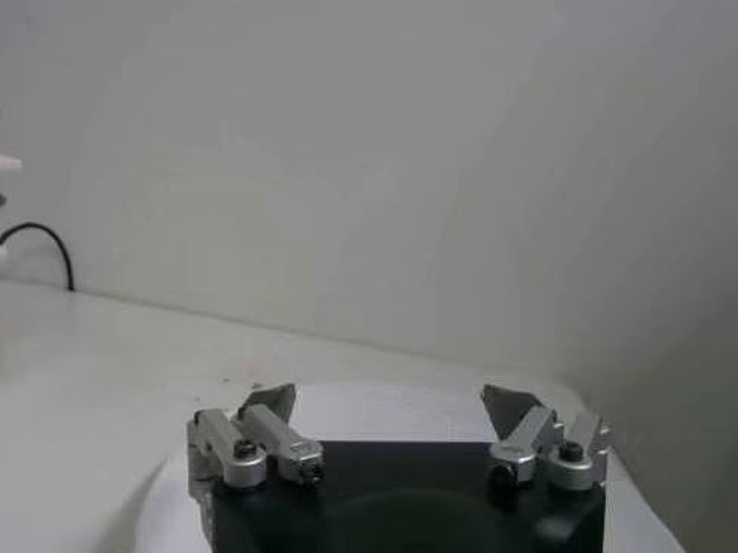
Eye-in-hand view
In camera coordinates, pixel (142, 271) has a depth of 0.63 meters.
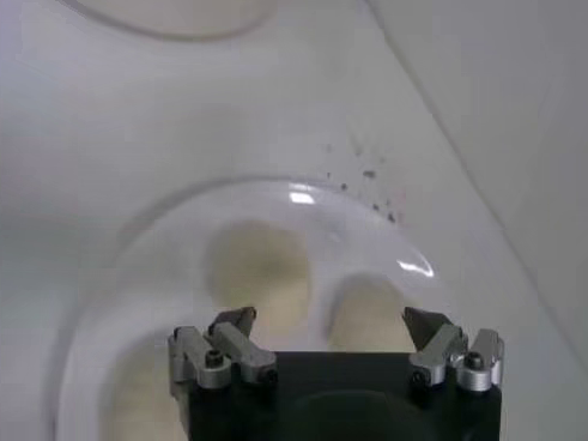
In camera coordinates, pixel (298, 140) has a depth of 0.40 meters.
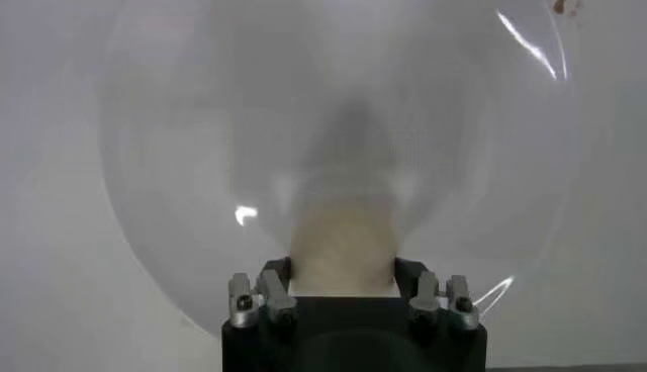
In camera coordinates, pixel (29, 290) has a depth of 0.24 meters.
